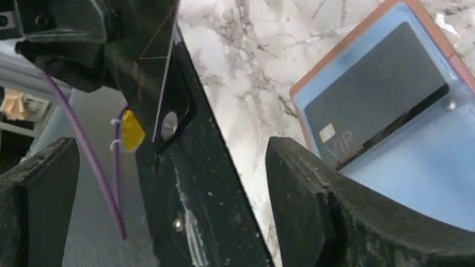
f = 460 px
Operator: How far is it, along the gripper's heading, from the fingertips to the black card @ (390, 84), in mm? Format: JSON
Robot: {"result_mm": 80}
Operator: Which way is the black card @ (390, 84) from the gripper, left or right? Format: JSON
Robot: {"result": "right"}
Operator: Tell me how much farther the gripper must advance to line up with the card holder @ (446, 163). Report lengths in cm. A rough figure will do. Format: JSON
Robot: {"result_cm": 3}
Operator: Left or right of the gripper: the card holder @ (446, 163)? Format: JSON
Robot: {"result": "right"}
